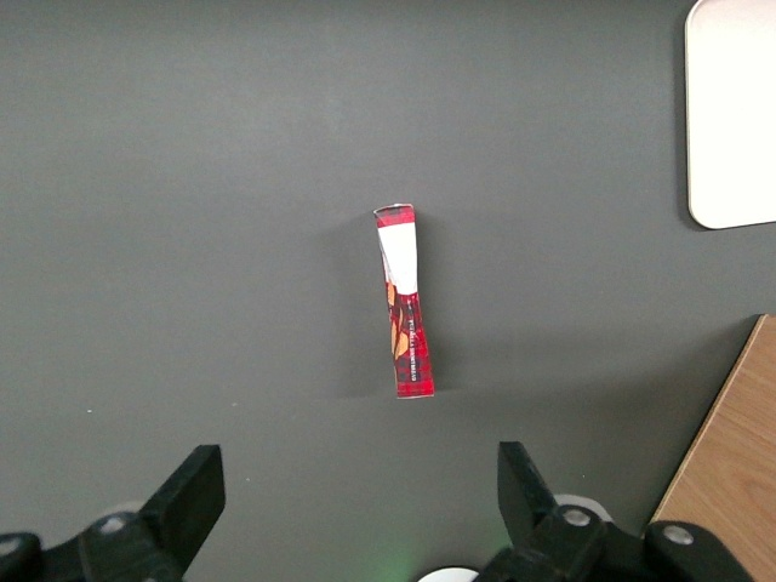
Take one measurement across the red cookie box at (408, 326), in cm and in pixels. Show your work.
True span ≈ 21.0 cm
Edge pixels: (393, 205), (418, 397)
Span in pixels = sqrt((418 - 393)^2 + (397 - 205)^2) = 194 px
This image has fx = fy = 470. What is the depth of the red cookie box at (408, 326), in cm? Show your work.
Distance = focal length * true span / span in pixels = 470 * 21.0 / 194 = 50.9 cm
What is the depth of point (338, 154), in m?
0.571
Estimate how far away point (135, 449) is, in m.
0.650
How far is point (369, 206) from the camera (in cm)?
58.2
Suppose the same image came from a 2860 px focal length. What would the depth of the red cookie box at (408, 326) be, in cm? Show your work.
Distance = focal length * true span / span in pixels = 2860 * 21.0 / 194 = 309.6 cm
